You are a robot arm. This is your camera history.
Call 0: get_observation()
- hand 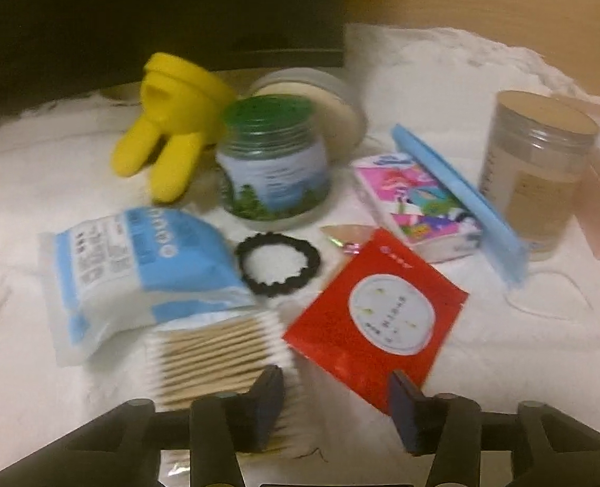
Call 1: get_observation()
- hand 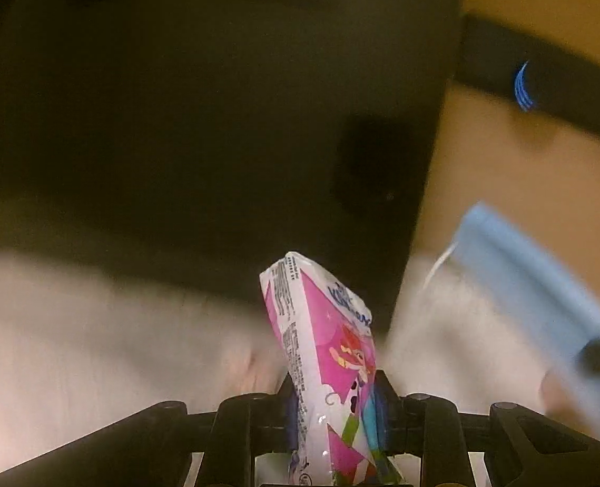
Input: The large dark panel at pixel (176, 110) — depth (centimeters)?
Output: About 30.4 cm
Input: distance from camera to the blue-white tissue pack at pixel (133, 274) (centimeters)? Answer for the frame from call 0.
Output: About 18.1 cm
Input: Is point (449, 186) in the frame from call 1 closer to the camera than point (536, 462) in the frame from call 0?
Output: No
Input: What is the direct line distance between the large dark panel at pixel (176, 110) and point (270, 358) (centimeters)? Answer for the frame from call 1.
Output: About 21.9 cm
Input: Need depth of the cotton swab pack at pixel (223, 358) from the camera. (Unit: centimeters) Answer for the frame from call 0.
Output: About 17.0 cm
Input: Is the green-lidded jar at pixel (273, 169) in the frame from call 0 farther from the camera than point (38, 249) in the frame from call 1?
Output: No
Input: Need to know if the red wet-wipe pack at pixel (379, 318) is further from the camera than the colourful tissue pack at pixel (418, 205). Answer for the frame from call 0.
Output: No
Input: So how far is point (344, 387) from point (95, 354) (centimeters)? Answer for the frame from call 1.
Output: About 28.8 cm
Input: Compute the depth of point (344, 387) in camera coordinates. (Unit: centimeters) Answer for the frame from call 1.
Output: About 10.4 cm
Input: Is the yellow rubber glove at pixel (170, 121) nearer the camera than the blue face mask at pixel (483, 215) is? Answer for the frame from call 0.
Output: No
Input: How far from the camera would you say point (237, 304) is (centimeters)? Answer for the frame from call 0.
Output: About 21.0 cm
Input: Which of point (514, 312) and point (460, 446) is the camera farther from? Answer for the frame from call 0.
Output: Point (514, 312)
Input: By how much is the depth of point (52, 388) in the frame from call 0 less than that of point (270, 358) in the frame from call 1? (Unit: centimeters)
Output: 12.8 cm
